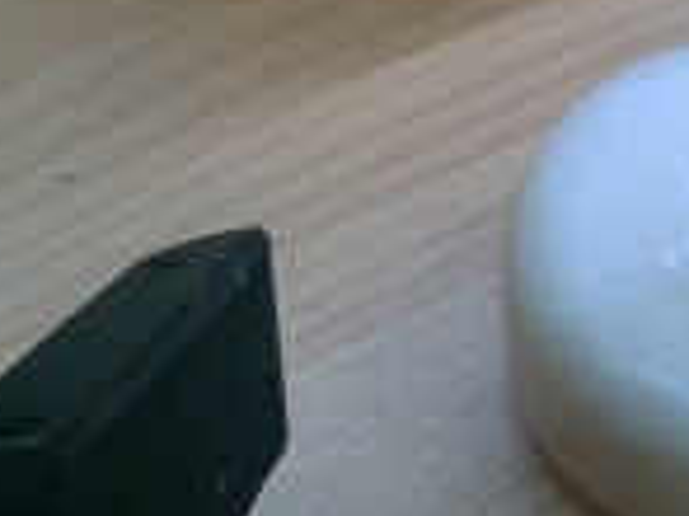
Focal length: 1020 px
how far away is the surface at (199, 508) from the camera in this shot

3.4 in.

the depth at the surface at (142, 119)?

7.2 in.

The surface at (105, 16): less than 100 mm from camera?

No.

